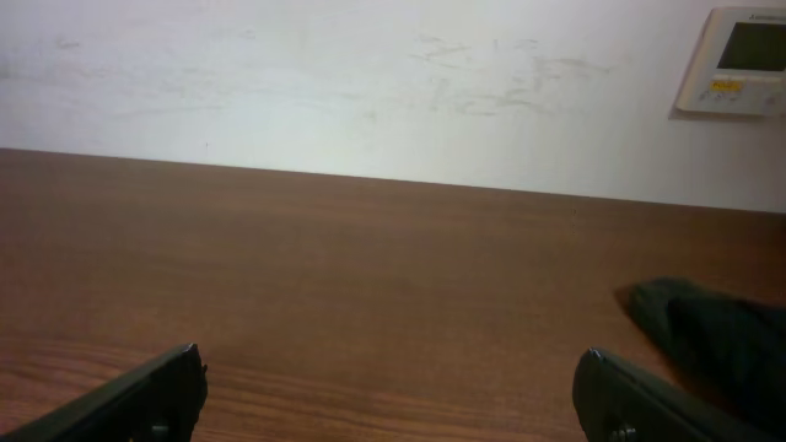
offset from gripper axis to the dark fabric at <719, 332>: right: 10 inches and down: 5 inches
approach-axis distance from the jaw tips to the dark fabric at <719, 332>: 7 inches
